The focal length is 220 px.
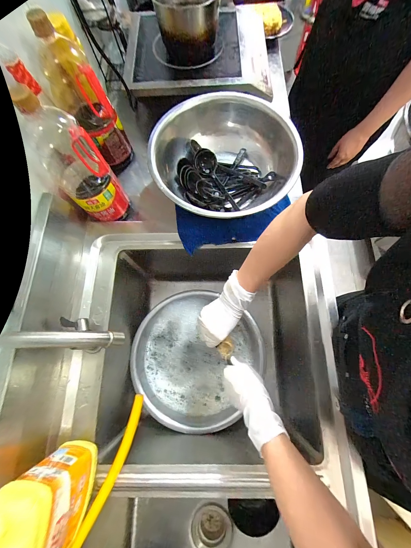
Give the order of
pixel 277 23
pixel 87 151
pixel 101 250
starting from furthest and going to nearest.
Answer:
pixel 277 23 → pixel 101 250 → pixel 87 151

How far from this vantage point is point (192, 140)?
2.053 feet

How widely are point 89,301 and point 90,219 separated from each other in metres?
0.203

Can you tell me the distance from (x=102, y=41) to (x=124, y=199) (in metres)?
0.597

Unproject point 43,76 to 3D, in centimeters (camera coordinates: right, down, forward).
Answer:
(-32.5, -39.5, 46.2)

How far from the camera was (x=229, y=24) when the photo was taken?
64.2 cm

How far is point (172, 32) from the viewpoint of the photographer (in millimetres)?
601

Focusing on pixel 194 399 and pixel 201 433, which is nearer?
pixel 201 433

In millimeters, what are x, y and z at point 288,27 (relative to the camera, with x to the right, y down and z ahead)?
(292, -859, 776)

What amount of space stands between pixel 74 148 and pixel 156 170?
15.4 cm

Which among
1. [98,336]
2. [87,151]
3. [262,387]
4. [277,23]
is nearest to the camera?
[98,336]

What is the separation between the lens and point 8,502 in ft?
0.842

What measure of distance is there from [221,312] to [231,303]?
1.09 inches

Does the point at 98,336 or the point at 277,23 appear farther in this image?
the point at 277,23

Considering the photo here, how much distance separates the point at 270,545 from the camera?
0.619 metres

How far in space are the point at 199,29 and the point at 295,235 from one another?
0.656 meters

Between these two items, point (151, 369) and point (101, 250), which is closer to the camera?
point (101, 250)

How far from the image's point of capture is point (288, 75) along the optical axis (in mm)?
1628

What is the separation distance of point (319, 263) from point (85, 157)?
590 millimetres

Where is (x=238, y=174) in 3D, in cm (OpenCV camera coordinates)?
(9.3, -27.4, 61.0)

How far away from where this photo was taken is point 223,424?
0.566 metres

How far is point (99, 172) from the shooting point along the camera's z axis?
484 millimetres

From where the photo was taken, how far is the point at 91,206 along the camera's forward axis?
1.690 feet
